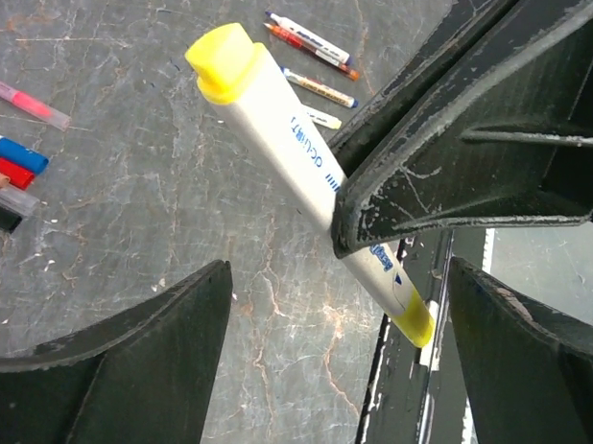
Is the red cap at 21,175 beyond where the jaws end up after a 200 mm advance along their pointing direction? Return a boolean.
false
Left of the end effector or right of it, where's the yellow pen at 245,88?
left
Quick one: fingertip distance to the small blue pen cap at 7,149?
approx. 295 mm
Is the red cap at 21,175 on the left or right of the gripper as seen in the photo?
left
